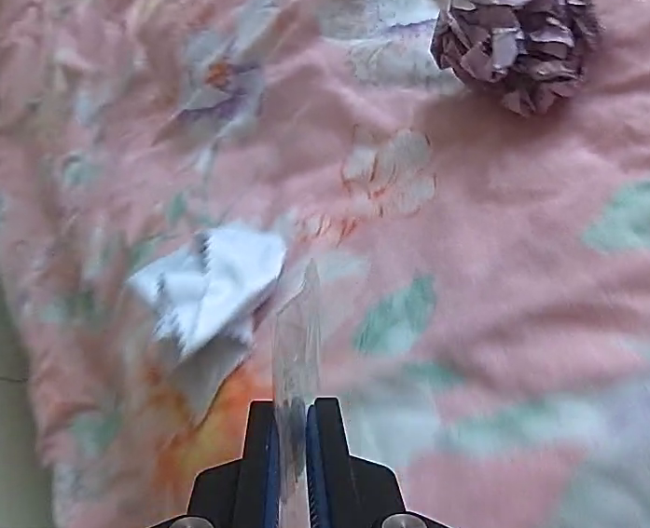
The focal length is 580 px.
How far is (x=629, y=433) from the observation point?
0.157 metres

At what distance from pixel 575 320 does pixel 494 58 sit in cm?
10.6

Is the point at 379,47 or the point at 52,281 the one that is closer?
the point at 379,47

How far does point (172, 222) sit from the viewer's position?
1.185ft

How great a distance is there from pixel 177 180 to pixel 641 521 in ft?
1.141

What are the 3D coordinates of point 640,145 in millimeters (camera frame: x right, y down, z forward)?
(126, -47, 200)

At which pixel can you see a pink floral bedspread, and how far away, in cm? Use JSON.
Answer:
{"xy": [463, 285], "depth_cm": 21.3}

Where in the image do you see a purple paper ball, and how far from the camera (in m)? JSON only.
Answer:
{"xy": [519, 47], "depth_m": 0.211}

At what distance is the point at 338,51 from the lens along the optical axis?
30.8cm

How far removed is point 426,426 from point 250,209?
17.3 cm

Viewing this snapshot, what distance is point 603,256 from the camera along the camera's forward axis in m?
0.187

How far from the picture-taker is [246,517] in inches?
3.23

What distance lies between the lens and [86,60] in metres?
0.632

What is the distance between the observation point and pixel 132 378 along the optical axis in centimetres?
32.7

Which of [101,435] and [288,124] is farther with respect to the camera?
[101,435]

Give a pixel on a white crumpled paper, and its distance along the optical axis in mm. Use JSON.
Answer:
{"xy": [212, 294], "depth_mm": 236}

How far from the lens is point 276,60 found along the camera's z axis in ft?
1.137

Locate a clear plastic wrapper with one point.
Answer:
(297, 341)

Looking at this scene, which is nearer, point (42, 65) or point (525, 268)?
point (525, 268)

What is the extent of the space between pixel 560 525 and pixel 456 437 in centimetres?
4.7

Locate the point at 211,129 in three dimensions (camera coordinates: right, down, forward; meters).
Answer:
(-0.079, -0.095, 0.392)
